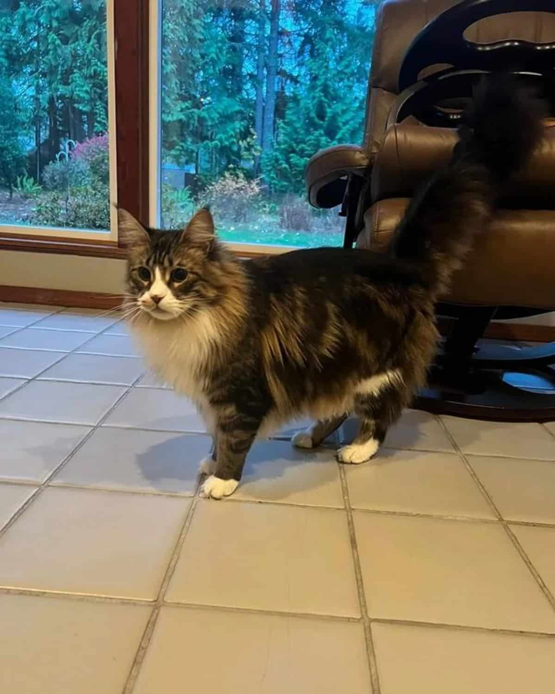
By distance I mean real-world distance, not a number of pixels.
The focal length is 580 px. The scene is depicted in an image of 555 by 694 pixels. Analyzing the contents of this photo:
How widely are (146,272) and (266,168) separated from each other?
6.51 ft

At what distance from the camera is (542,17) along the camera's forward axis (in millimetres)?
2123

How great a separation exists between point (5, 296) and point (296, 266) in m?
2.05

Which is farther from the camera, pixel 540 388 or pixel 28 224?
pixel 28 224

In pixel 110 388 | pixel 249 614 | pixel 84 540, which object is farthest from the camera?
pixel 110 388

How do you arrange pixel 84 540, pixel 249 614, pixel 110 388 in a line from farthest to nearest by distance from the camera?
pixel 110 388, pixel 84 540, pixel 249 614

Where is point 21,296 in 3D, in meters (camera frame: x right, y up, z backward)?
(-1.25, 0.24, -2.84)

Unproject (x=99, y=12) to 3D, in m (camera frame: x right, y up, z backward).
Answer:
(-0.83, 1.57, -2.73)

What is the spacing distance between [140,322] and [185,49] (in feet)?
6.89

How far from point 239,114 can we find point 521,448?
7.08 ft

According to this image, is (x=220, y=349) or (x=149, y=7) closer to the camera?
(x=220, y=349)

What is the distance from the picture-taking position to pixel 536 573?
41.2 inches

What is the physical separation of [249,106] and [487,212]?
6.22 feet

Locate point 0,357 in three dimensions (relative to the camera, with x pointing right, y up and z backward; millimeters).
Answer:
(-967, -36, -2033)

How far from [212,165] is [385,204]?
5.76 feet

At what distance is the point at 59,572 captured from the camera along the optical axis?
96cm

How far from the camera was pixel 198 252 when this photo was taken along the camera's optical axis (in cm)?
118

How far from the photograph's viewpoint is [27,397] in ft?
5.60

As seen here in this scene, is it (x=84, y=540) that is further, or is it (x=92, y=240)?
(x=92, y=240)

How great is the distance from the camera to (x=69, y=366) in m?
2.01

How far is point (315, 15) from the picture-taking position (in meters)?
2.78

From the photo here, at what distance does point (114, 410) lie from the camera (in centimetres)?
167

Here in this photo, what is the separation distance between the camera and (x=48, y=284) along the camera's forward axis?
2.85m
